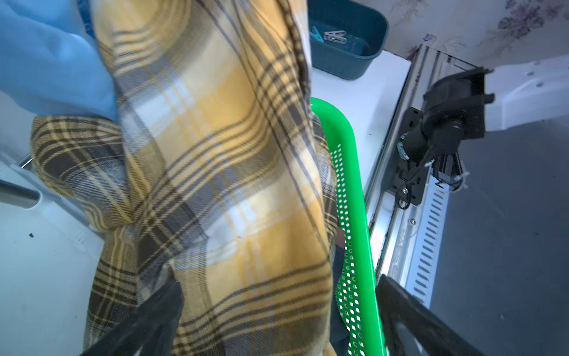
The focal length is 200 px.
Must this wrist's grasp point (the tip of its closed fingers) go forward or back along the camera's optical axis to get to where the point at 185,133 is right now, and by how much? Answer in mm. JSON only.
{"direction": "forward", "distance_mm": 43}

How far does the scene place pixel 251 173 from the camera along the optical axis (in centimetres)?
13.0

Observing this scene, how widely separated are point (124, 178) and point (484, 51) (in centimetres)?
75.1

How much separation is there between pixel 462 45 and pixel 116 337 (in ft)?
2.44

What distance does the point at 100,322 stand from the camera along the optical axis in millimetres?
175

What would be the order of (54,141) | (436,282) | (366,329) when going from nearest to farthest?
(54,141)
(366,329)
(436,282)

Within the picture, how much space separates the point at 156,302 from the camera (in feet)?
0.26

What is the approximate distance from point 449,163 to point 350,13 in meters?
0.38

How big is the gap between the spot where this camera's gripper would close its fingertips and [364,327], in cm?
17.3

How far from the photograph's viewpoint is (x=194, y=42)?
13.3 centimetres

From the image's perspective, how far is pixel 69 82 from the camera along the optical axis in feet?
0.44

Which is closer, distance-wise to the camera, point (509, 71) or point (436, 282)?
point (509, 71)

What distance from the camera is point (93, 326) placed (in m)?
0.17

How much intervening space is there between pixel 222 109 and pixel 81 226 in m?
0.28

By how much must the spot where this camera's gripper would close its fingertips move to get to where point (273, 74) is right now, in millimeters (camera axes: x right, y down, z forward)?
(-4, -103, 16)

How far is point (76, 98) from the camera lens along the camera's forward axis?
0.476 feet

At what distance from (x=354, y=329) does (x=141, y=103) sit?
28.9cm

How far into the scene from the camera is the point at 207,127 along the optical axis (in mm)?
135

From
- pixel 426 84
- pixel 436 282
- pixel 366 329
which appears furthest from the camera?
pixel 426 84

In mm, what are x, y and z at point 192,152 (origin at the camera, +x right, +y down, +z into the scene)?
(-61, -14, 137)

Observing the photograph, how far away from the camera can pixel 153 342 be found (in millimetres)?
77

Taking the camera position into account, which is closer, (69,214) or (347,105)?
(69,214)

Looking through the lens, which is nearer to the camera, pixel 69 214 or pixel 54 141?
pixel 54 141

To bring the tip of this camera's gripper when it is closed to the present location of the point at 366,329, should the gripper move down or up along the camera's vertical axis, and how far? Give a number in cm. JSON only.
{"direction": "down", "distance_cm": 9.9}

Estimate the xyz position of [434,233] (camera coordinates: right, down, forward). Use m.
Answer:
(0.265, 0.094, 0.344)

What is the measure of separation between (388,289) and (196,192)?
0.395 ft

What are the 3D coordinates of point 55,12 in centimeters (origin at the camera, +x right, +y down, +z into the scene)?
(-13.9, -9.4, 12.3)
